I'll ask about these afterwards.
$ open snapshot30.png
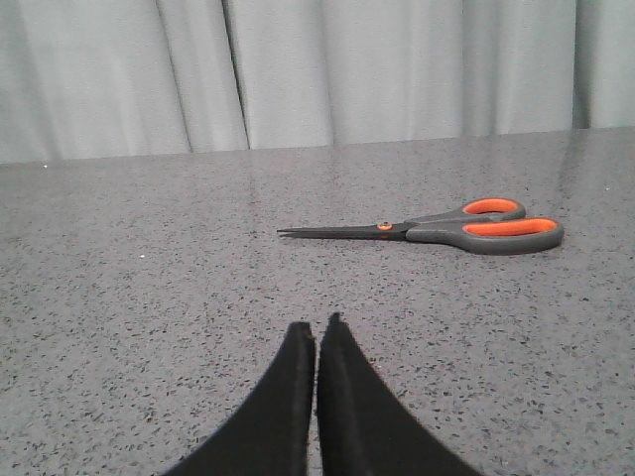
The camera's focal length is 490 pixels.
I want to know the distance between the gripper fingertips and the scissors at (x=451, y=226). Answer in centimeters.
25.5 cm

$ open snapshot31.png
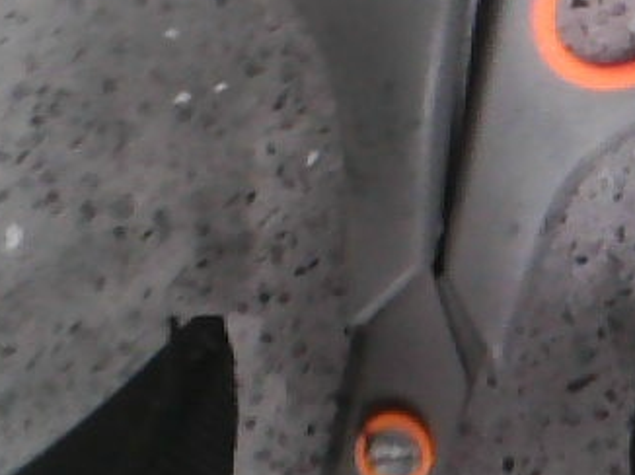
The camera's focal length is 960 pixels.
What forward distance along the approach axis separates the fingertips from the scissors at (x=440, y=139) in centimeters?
1.6 cm

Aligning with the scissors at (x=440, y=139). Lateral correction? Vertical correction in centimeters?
right: 0.1 cm, then up: 2.6 cm

